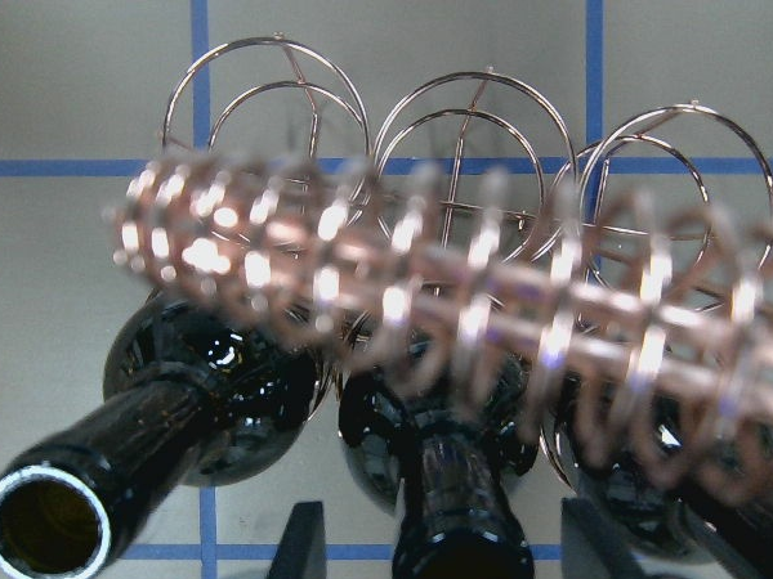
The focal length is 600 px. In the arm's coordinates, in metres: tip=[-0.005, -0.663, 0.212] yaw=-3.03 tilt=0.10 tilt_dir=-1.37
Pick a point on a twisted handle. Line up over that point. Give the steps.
Twisted handle: pixel (433, 296)
Where the gripper would land: (442, 528)
Offset right in the picture: about -0.007 m
Offset up in the picture: about 0.060 m
Picture right, in the arm's axes = (cos(yaw), sin(yaw)) = (cos(-3.03), sin(-3.03)) = (-0.994, -0.111)
Picture up, in the arm's axes = (-sin(yaw), cos(yaw)) = (0.111, -0.994)
Move = offset right * picture right + offset up * picture up = -0.007 * (-0.994, -0.111) + 0.060 * (0.111, -0.994) = (0.014, -0.059) m
Goal = tip + move = (-0.005, -0.663) + (0.014, -0.059) = (0.009, -0.722) m
Length of the move = sqrt(0.014^2 + (-0.059)^2) = 0.061 m
Already lined up (within 0.02 m)? 0.061 >= 0.02, so no
